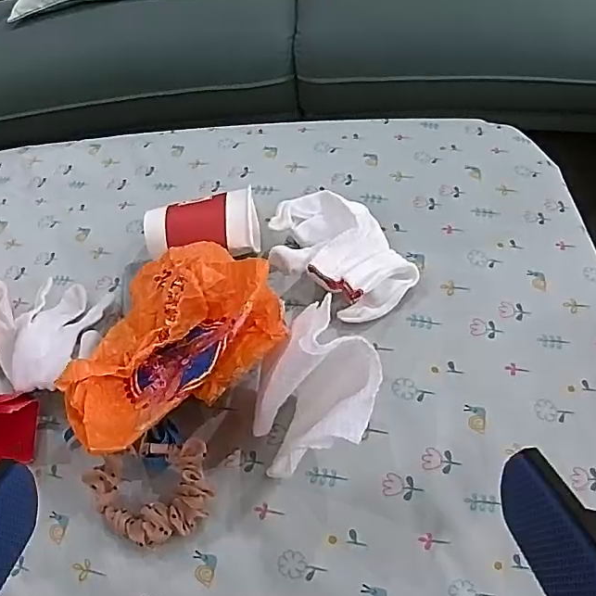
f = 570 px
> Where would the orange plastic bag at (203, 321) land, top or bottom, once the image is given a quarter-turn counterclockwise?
Bottom
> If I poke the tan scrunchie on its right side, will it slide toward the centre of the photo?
No
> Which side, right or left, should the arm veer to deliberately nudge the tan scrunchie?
Left
